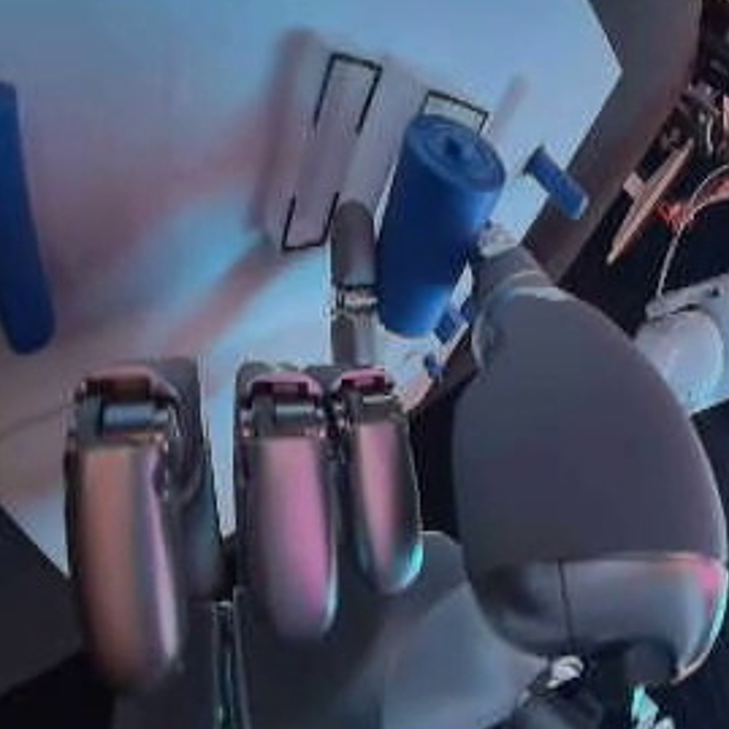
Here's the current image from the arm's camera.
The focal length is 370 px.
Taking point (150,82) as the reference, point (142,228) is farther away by one inch.
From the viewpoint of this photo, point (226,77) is three inches away.
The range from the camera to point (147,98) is three inches.
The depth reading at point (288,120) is four inches.
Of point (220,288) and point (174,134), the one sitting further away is point (220,288).
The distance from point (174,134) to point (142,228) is one inch.
